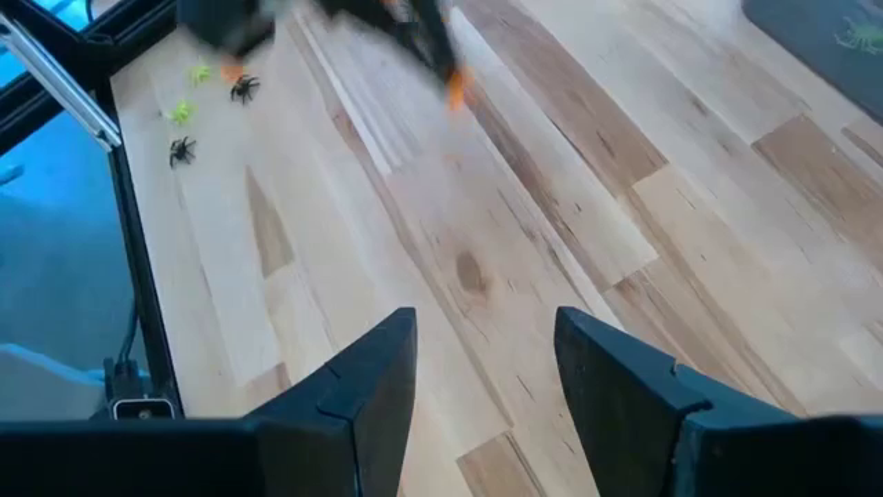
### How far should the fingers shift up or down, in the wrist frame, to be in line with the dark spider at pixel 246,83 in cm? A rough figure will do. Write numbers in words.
Up by five centimetres

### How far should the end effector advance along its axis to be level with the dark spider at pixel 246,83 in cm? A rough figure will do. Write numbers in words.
Thirty-eight centimetres

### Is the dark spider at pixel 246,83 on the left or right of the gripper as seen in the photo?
Left

